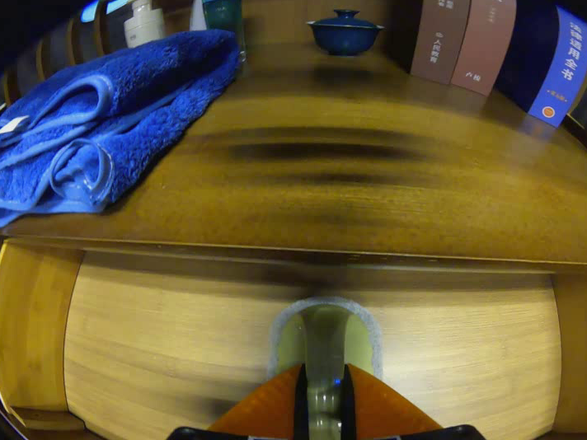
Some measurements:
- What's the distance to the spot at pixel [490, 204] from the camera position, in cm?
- The depth is 9.2 cm.
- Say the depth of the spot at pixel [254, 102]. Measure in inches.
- Estimated at 5.9 in.
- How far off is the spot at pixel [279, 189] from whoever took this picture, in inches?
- It's 4.0 in away.
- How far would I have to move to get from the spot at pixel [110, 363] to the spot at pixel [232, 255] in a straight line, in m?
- Somewhere around 0.203 m.
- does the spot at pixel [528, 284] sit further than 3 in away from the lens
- yes
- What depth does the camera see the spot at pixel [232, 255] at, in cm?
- I'd say 9.0 cm.
